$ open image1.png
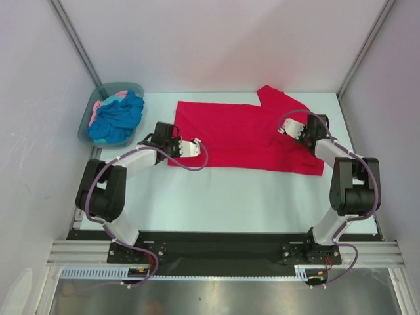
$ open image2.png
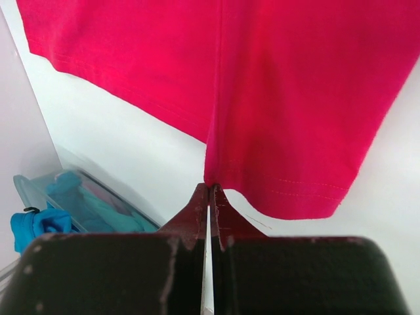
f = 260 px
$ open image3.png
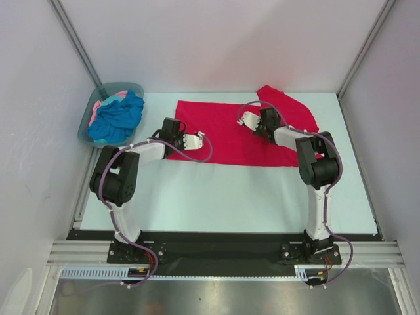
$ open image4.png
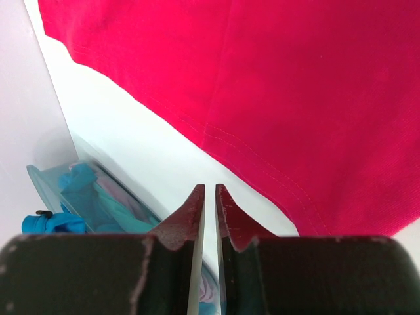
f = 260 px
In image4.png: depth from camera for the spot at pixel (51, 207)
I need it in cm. Approximately 44.2 cm.
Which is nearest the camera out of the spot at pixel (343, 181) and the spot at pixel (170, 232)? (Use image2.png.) The spot at pixel (170, 232).
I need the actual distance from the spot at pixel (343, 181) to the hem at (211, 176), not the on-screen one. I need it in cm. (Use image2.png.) Approximately 8.0 cm.
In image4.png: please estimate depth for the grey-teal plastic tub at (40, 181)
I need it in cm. Approximately 39.1 cm.
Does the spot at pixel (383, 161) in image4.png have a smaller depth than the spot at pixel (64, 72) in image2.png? Yes.
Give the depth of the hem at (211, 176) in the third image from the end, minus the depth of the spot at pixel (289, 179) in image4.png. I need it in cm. 2.2 cm.
